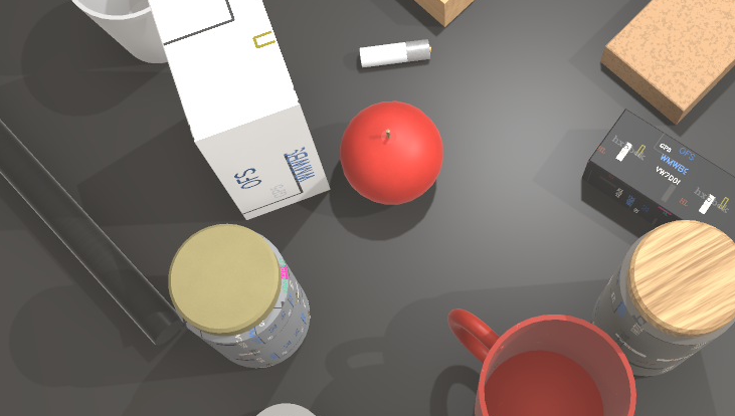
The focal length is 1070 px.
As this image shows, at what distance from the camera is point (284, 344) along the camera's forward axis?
26.72 inches

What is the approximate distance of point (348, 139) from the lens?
706 millimetres

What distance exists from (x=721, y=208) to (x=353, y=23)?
29.3 centimetres

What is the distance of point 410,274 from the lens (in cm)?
73.1

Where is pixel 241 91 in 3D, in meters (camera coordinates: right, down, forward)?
(-0.071, -0.065, 0.604)

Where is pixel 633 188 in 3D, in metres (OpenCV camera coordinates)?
(0.174, -0.013, 0.696)

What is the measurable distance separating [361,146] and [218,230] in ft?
0.412

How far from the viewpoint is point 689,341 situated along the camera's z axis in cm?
57.4

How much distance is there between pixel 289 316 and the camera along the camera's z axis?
64.8 centimetres

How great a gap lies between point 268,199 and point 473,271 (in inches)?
5.80

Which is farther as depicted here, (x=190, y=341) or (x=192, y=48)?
(x=190, y=341)

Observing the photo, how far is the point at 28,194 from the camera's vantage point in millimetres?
744

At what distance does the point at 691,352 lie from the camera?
0.608m

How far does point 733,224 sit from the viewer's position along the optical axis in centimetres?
68.4

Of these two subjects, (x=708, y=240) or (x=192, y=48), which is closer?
(x=708, y=240)

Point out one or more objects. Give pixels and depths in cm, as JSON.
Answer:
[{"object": "battery", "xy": [395, 53], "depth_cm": 76.5}, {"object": "box", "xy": [238, 92], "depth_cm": 60.4}, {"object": "jar", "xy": [238, 295], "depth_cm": 60.6}]

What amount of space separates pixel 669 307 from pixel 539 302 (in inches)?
6.44

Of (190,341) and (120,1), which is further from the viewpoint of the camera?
(120,1)
